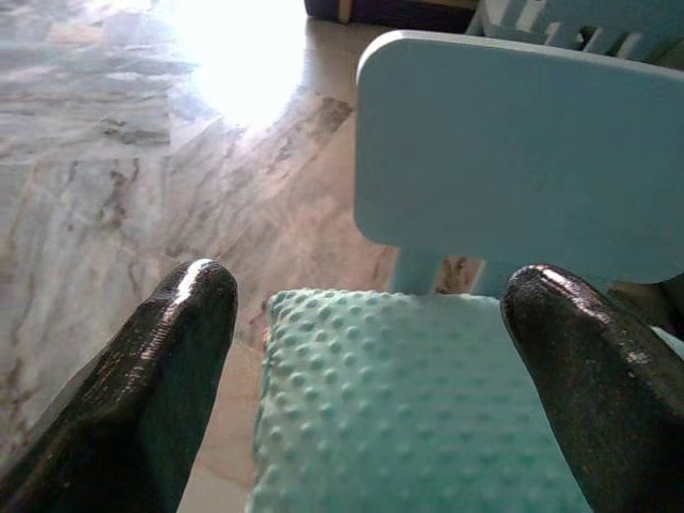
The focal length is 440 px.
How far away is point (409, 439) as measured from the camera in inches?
12.17

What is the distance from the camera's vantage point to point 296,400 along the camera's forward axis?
1.115 feet

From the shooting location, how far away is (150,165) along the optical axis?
3.699 feet

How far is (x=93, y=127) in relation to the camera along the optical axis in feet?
3.91

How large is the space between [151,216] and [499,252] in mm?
854

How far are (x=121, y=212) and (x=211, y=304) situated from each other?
1066 mm

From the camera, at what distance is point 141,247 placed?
0.96 metres

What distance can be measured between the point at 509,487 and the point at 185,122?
4.085 feet

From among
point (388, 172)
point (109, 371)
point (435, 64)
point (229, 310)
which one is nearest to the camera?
point (109, 371)

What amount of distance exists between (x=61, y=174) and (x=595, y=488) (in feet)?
4.15

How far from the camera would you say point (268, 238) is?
3.365ft

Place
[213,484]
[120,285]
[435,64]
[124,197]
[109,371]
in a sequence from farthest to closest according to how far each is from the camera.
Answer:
[124,197] > [120,285] > [213,484] > [435,64] > [109,371]

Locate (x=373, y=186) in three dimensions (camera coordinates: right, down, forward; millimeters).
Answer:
(25, -63, 392)

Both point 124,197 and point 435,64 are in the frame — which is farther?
point 124,197

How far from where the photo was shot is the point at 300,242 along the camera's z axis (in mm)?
1034

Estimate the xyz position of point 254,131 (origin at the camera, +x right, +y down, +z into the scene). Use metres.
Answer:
(-0.266, -0.362, 1.269)

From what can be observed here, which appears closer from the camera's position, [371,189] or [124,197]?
[371,189]

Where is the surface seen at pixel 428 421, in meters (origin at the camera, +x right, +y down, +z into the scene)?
(0.060, 0.121, 0.317)

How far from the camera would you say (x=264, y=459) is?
33.1 cm

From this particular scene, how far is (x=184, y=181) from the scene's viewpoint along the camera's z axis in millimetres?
1108

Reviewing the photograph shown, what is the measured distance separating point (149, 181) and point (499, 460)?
3.431ft

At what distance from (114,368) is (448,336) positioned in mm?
342

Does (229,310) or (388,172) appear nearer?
(229,310)
